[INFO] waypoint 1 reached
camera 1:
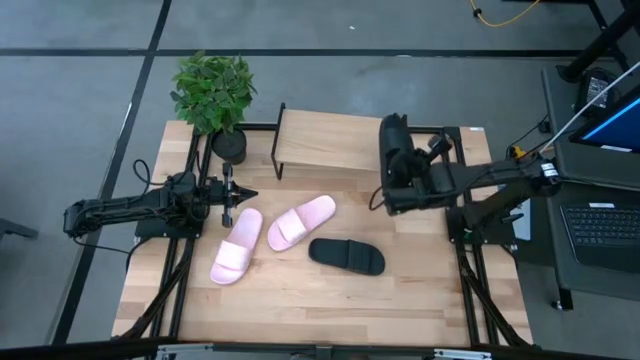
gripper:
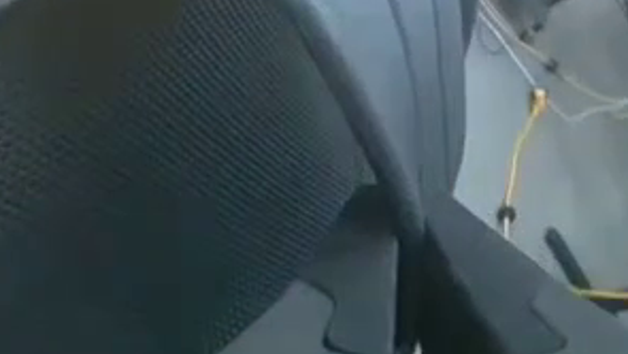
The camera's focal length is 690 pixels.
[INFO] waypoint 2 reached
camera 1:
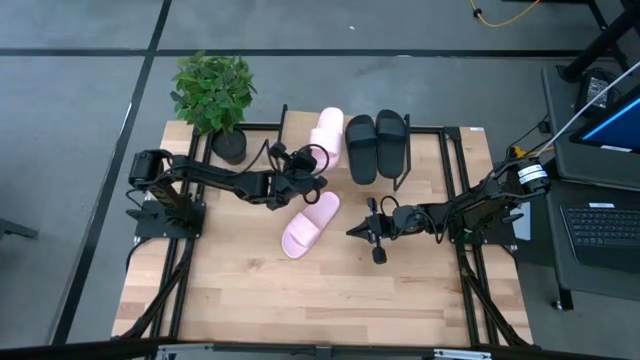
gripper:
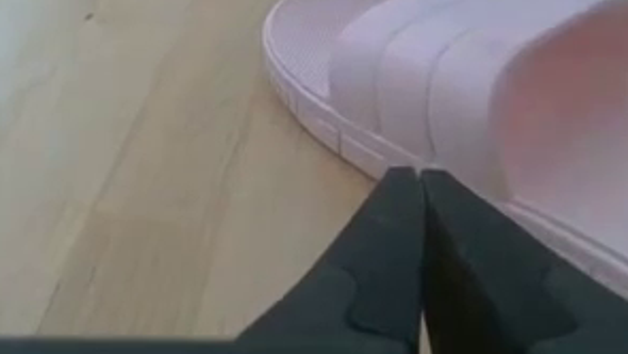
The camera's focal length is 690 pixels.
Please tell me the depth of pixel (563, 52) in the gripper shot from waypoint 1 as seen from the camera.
334.5 centimeters.
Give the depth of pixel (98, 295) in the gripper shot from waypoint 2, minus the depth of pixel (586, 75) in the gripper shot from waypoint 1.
-326.4 centimeters.
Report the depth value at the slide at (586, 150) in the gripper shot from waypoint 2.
22.6 centimeters.
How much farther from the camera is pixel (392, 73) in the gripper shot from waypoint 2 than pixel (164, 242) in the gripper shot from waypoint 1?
9.6 centimeters.
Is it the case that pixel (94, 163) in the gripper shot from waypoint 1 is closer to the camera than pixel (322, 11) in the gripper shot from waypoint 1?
No.
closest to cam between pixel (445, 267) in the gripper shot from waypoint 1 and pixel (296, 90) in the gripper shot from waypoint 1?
Pixel (445, 267) in the gripper shot from waypoint 1.
